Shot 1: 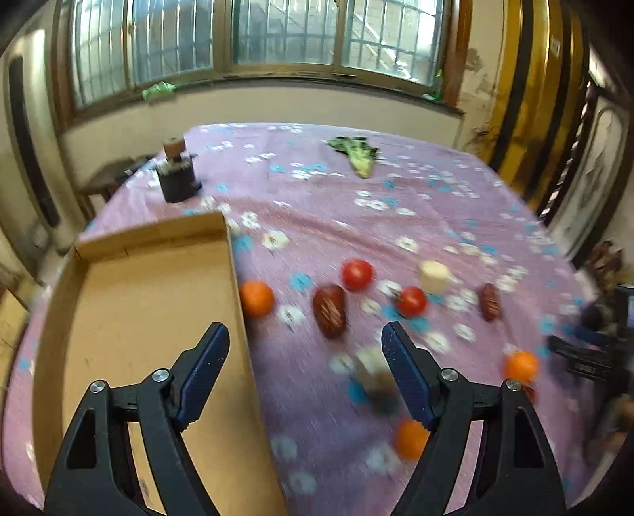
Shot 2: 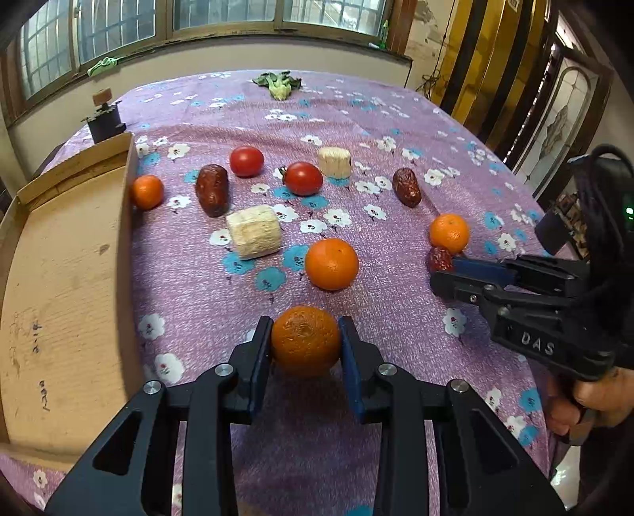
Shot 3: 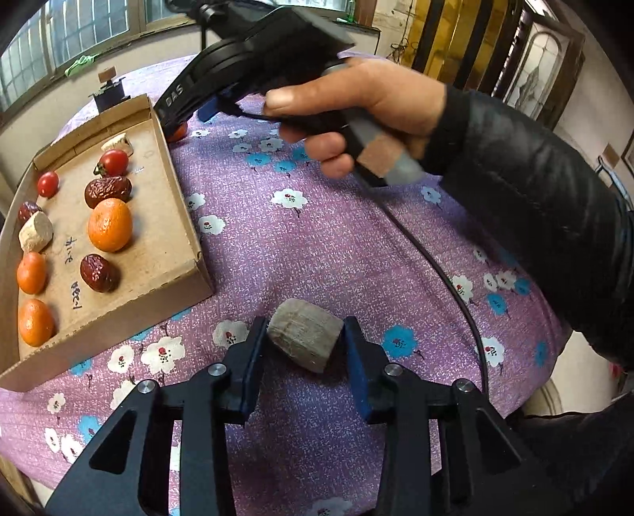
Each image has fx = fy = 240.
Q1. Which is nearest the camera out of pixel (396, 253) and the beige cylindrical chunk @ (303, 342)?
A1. the beige cylindrical chunk @ (303, 342)

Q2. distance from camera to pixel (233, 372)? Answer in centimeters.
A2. 7.7 cm

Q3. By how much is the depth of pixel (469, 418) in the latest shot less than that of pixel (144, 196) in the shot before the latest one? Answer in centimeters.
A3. 12.2 cm

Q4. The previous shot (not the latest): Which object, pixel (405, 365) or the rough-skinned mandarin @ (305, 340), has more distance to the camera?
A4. pixel (405, 365)

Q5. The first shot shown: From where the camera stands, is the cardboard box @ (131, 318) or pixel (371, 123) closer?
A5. the cardboard box @ (131, 318)

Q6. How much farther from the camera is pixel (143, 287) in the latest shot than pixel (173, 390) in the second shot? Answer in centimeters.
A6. 2.2 cm

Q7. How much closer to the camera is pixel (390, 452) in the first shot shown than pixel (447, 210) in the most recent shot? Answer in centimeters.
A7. 6.8 cm

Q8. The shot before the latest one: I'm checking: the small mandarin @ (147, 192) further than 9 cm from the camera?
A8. yes

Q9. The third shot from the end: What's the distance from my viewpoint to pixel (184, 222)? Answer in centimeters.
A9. 23.5 cm

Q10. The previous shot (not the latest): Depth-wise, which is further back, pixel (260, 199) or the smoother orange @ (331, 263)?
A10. pixel (260, 199)

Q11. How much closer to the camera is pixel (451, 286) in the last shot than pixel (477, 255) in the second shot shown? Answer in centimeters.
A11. 5.0 cm

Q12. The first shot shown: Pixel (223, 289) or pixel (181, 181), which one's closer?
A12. pixel (223, 289)

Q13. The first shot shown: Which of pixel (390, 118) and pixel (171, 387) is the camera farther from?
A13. pixel (390, 118)

